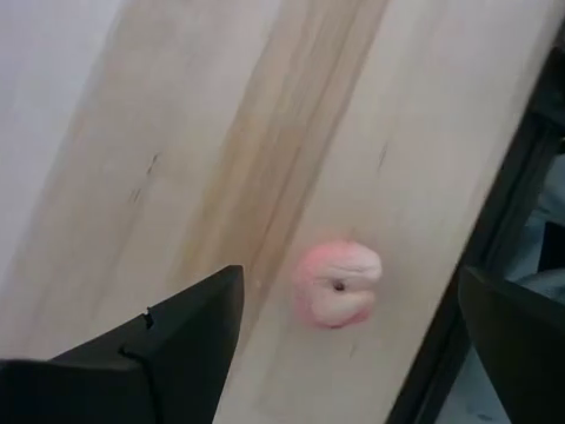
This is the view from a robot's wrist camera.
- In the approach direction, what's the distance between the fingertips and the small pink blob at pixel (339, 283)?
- 4.8 cm
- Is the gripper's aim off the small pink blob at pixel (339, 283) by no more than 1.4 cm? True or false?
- False
